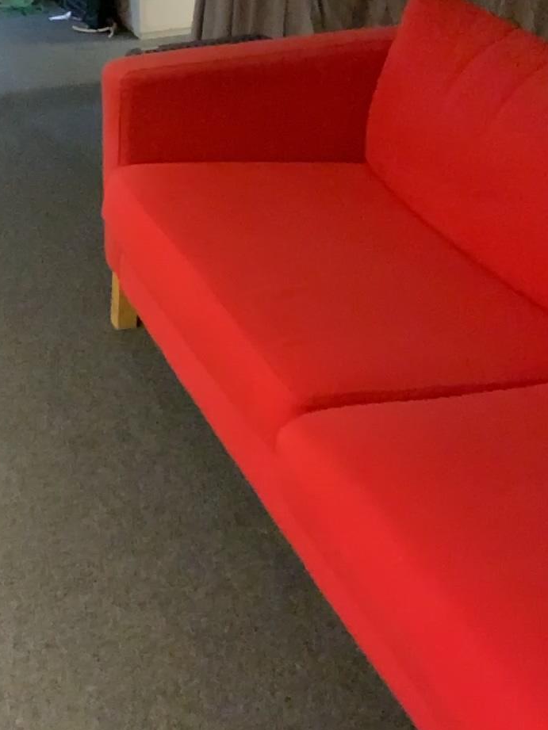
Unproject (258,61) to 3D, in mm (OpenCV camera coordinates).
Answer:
(-32, -643, 2635)

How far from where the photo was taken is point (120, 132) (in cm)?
258

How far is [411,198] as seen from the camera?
258 cm

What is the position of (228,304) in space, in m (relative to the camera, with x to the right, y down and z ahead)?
(-0.08, -0.10, 2.13)

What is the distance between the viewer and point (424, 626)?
1.56 m

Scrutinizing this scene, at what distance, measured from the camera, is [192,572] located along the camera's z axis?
220cm

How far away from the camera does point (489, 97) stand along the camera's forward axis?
2434 mm

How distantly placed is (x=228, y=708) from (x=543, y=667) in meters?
0.63

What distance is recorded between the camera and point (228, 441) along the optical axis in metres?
2.11

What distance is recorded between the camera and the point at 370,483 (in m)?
1.75

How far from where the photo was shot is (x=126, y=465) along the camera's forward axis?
8.05 feet

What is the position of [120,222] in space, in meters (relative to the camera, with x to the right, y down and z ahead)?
(-0.30, -0.28, 2.47)

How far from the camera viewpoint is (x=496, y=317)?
2.24 m
